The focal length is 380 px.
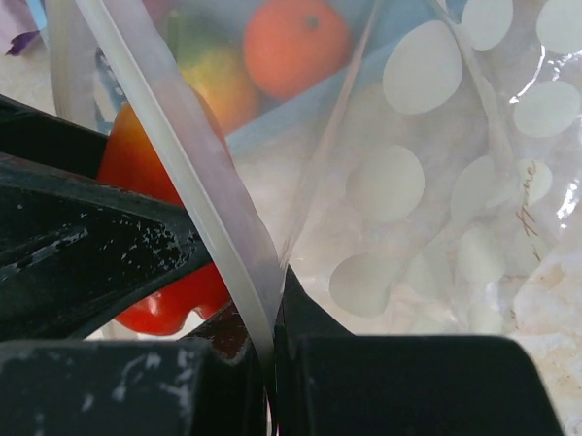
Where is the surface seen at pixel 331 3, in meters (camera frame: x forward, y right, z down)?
(0.287, 0.031, -0.164)

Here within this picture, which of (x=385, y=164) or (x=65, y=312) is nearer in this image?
(x=65, y=312)

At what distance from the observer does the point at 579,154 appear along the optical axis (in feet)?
0.897

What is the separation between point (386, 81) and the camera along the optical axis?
0.292 m

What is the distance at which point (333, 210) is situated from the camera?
31.3cm

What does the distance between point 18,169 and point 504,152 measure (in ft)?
1.010

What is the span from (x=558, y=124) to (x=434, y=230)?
0.115 m

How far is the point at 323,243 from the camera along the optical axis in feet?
1.033

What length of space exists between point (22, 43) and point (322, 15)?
0.300 metres

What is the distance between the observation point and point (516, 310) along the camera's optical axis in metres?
0.294

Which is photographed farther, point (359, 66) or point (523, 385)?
point (359, 66)

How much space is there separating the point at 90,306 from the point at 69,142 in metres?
0.074

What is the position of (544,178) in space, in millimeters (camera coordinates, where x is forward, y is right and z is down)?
(285, 190, -30)

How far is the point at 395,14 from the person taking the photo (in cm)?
28.3

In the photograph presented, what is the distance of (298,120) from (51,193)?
24.2cm

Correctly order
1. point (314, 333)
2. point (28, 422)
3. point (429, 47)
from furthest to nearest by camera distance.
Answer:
point (429, 47), point (314, 333), point (28, 422)

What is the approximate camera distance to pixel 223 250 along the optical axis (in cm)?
9.3

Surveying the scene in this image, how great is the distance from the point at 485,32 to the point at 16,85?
1.414 feet

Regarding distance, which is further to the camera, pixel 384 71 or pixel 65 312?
pixel 384 71

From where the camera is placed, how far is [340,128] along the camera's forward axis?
0.991 feet

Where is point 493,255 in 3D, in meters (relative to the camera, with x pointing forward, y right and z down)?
(0.296, 0.157, 0.029)

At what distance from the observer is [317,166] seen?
31.0cm

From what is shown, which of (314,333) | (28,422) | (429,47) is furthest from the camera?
(429,47)
